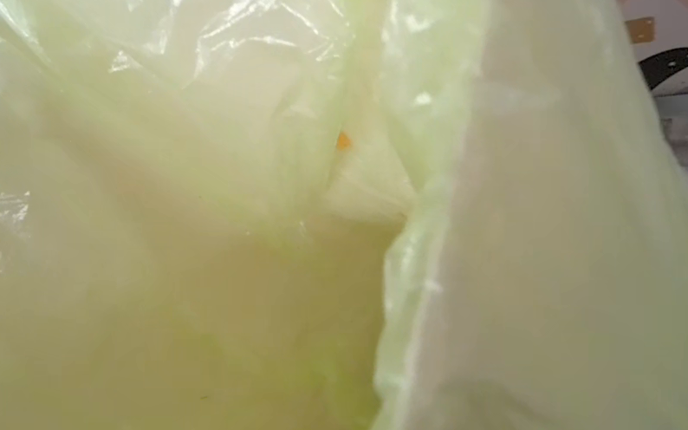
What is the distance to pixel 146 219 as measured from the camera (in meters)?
0.241

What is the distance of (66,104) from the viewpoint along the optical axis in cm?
21.1

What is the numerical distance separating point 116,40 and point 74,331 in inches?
4.12

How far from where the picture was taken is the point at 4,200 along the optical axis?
0.211 m

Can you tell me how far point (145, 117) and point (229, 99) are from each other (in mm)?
35

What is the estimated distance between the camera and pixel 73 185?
0.733 ft

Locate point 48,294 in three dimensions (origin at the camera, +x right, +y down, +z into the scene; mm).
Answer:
(-107, 26, 224)

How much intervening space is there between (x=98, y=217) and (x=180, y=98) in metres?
0.057

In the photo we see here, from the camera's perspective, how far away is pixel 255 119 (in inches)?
8.28

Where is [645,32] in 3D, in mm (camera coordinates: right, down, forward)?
(170, -97, 315)

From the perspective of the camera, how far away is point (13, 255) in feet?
0.706

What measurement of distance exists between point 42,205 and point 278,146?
86mm

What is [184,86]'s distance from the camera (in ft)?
0.669

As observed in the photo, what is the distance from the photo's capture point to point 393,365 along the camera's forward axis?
76 mm

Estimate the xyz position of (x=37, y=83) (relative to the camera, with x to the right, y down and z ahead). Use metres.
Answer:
(-0.104, -0.043, 0.206)

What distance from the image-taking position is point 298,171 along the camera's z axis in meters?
0.232
